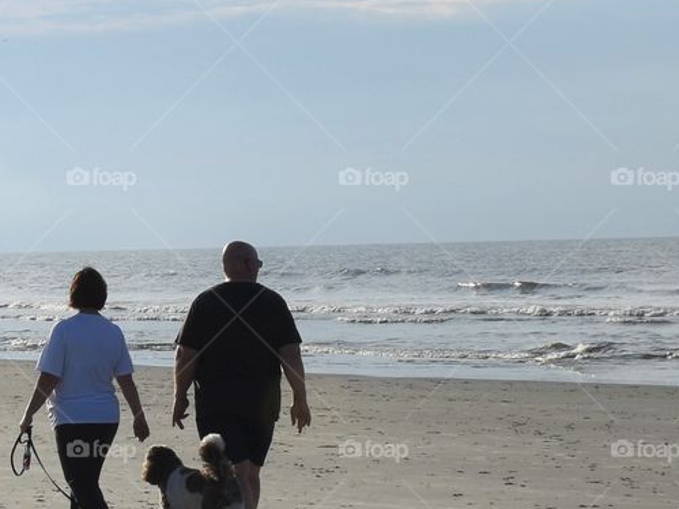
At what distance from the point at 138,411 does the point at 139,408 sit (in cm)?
2

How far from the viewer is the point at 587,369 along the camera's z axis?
45.6m

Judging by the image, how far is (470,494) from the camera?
68.3 ft

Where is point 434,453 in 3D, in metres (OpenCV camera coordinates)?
(0.87, 1.82, 25.59)

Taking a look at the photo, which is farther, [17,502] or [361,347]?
[361,347]

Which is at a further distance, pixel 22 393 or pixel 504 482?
pixel 22 393

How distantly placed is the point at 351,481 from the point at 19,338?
43558 millimetres

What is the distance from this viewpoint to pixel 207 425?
605 inches

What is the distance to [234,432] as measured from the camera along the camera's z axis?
15320 millimetres

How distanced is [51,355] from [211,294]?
95 centimetres

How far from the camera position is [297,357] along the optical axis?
15328mm

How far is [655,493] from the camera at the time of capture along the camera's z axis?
21131mm

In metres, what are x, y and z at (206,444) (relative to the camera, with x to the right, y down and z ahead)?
(-0.71, 1.01, 14.89)

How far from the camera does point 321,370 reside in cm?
4634

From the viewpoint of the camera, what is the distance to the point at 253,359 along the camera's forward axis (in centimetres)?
1522

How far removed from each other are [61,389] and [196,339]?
2.65 ft

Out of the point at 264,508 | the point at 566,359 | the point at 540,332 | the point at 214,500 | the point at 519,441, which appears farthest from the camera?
the point at 540,332

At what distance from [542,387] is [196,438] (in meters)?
12.0

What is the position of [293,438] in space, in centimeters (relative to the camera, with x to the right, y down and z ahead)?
(-45, 180, 2734)

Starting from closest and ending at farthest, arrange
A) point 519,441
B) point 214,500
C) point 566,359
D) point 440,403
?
point 214,500, point 519,441, point 440,403, point 566,359

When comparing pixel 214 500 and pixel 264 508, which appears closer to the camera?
pixel 214 500

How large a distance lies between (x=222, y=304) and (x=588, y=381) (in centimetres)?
2636

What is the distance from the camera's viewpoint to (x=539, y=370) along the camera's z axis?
1792 inches
